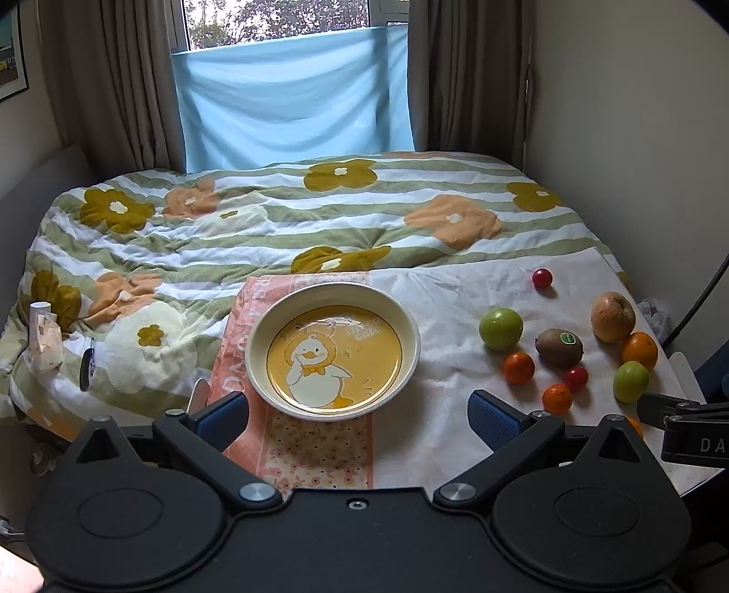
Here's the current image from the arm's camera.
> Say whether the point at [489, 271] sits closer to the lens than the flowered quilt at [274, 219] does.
Yes
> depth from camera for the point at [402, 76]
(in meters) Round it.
I'd estimate 1.28 meters.
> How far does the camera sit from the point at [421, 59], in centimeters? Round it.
112 centimeters.
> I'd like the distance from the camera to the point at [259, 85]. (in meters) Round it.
Looks like 1.25 meters.
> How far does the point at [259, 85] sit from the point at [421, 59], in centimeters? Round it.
They're about 73 centimeters apart.
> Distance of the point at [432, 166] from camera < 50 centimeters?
No
